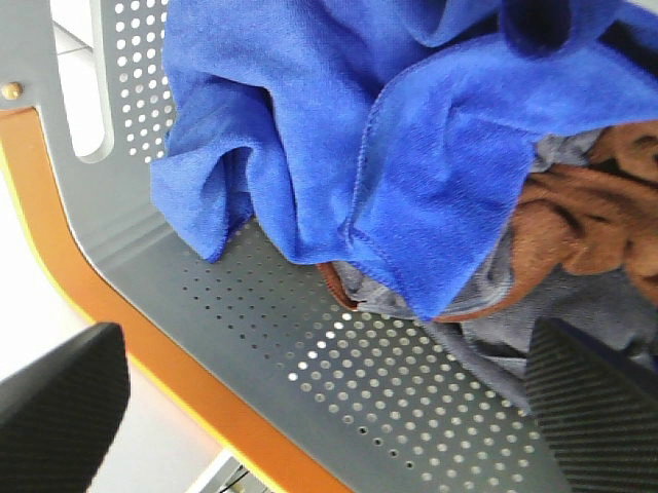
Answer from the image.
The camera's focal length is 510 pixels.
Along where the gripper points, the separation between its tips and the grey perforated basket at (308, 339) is 18 centimeters.
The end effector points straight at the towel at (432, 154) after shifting 6 centimeters to the right and 1 centimeter up.
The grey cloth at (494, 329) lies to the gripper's right.
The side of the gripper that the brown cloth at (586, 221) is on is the right.
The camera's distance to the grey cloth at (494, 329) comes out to 30 centimeters.
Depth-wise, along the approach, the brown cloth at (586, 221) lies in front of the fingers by 14 centimeters.
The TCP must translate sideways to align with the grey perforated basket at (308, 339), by 1 centimeter to the left.
